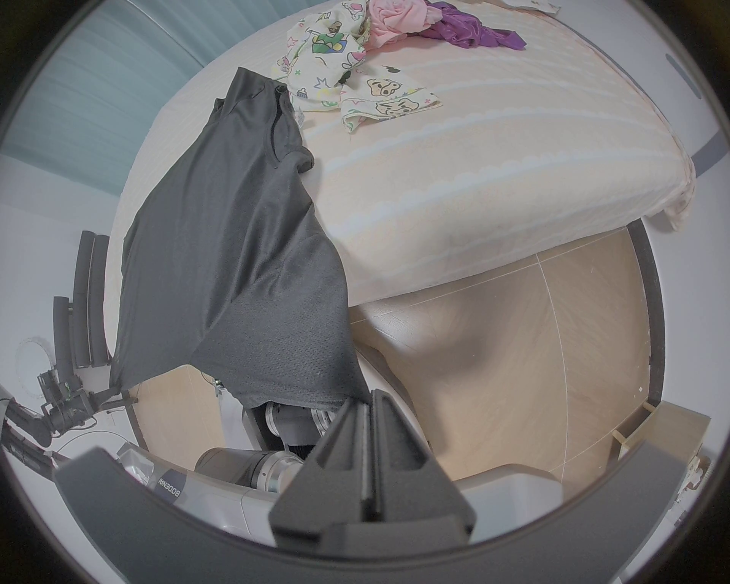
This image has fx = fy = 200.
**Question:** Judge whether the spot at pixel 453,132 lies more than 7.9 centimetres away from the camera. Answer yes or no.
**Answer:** yes

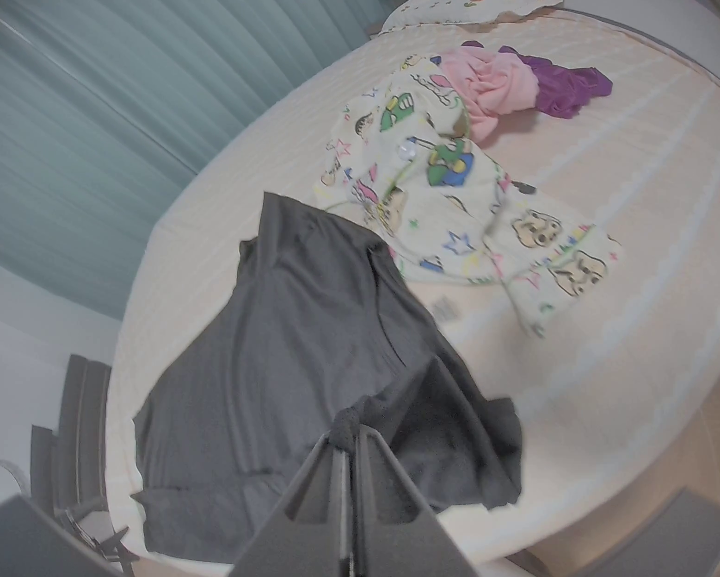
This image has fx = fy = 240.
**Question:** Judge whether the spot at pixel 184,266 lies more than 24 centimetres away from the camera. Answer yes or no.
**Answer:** yes

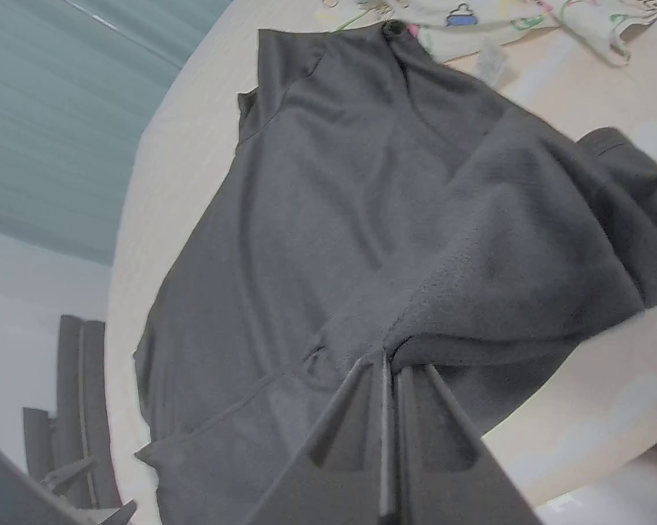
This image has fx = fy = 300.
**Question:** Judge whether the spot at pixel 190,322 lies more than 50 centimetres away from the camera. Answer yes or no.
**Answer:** no

